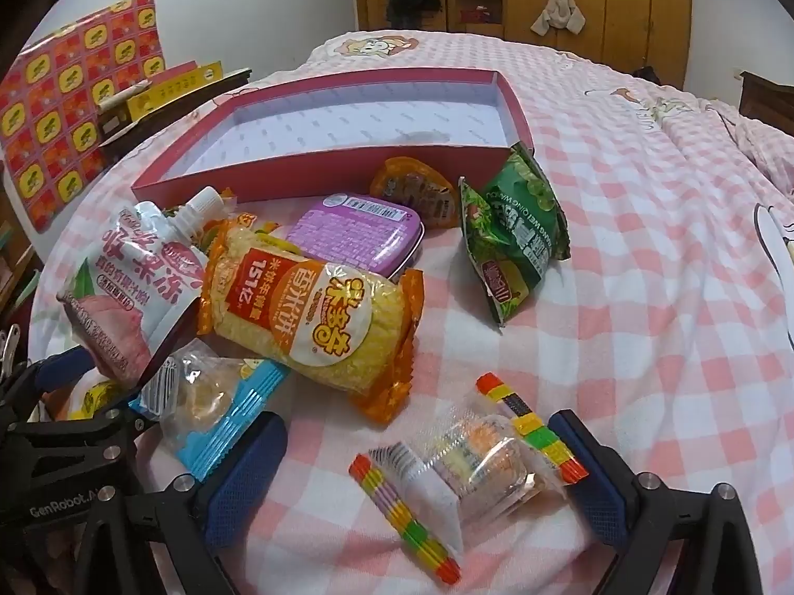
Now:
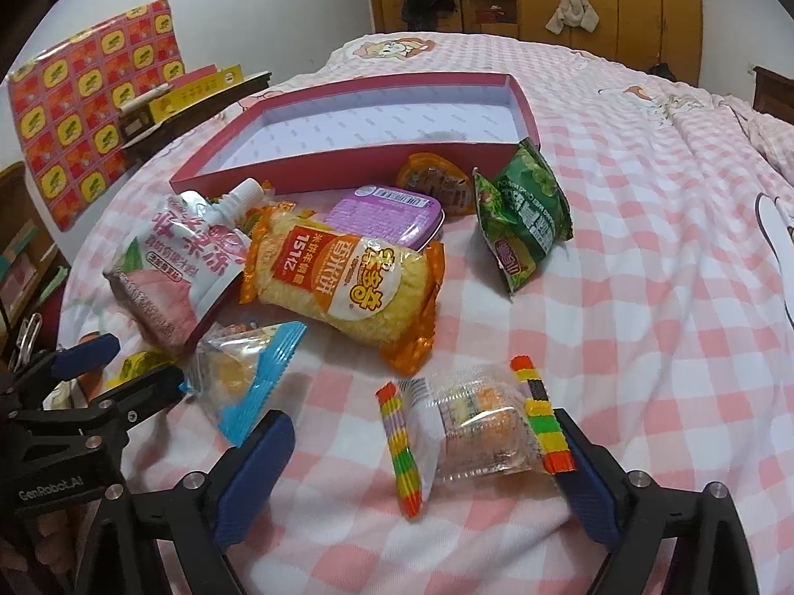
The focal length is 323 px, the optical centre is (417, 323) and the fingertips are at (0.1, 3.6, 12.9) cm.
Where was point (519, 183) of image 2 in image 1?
[512, 196]
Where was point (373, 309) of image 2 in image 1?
[340, 354]
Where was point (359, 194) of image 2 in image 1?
[328, 204]
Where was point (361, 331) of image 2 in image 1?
[327, 379]
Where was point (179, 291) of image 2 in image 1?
[131, 321]
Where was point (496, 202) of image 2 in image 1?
[485, 218]
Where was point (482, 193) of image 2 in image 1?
[469, 206]
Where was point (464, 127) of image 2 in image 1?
[448, 127]
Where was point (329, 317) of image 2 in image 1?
[291, 361]
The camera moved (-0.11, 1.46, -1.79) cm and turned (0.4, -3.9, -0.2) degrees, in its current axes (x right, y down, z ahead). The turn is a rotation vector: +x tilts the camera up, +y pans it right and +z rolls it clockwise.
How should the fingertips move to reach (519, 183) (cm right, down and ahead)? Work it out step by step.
Match in image 1: (512, 196)
Lens distortion: too large to triangulate
Depth by eye ~ 13.0 cm
Right of the camera ~ 4.6 cm
Down from the camera ~ -6.3 cm
Offset = (right, down, depth) - fingertips = (4.6, -6.3, 13.0) - (0.1, 3.6, 12.9) = (4.5, -9.9, 0.1) cm
Is that point where the fingertips would close? no
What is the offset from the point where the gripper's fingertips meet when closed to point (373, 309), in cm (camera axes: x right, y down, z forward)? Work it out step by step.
Match in image 1: (340, 354)
Lens distortion: small
With the camera's turn undone = (340, 354) rotated by (-0.4, 3.9, 0.2) degrees = (363, 356)
Shift in y = 356 - 309 = 47 px
Pixels from centre = 356 - 323 = 33 px
Depth = (focal length * move down - pixels from centre * move ahead) / shift = (323 * 1.46 - 33 * (-1.79)) / 47 = (471.58 - (-59.07)) / 47 = 530.65 / 47 = 11.3 cm
Right of the camera = (x - centre x) * depth / focal length = (373 - 417) * 11.3 / 323 = -1.5 cm
Down from the camera = (y - centre y) * depth / focal length = (309 - 323) * 11.3 / 323 = -0.5 cm
Offset = (right, down, depth) - fingertips = (-1.5, -0.5, 11.3) - (0.1, 3.6, 12.9) = (-1.6, -4.1, -1.6) cm
Is that point where the fingertips would close? no
